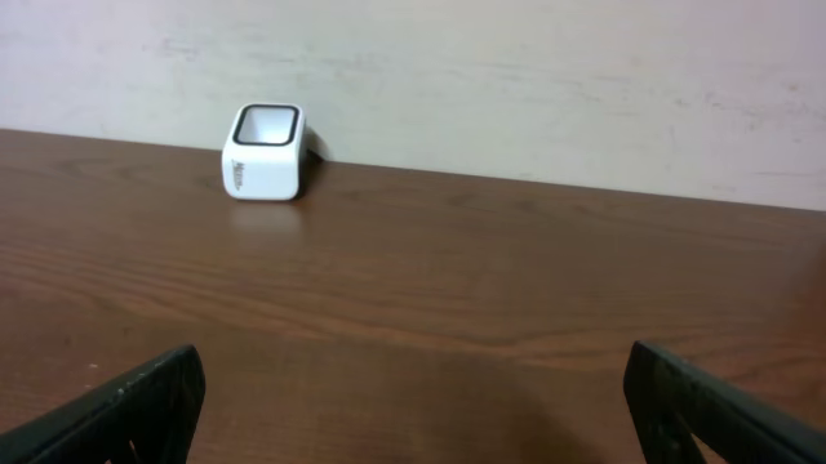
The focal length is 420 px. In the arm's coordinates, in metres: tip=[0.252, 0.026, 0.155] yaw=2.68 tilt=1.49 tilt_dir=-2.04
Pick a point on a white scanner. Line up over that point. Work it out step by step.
White scanner: pixel (269, 154)
Going straight down, the gripper lands: below the image
Gap right in the image ~ -0.158 m
Gap up in the image ~ 0.389 m
Image right, in the arm's axes = (cos(yaw), sin(yaw)) = (cos(2.68), sin(2.68)) = (-0.895, 0.445)
Image up, in the arm's axes = (-sin(yaw), cos(yaw)) = (-0.445, -0.895)
Move = gap right * image right + gap up * image up = -0.158 * (-0.895, 0.445) + 0.389 * (-0.445, -0.895) = (-0.032, -0.418) m
Target = tip + move = (0.252, 0.026) + (-0.032, -0.418) = (0.220, -0.392) m
Distance to move = sqrt((-0.032)**2 + (-0.418)**2) = 0.419 m
Lined up to begin with (within 0.02 m)? 0.419 >= 0.02, so no
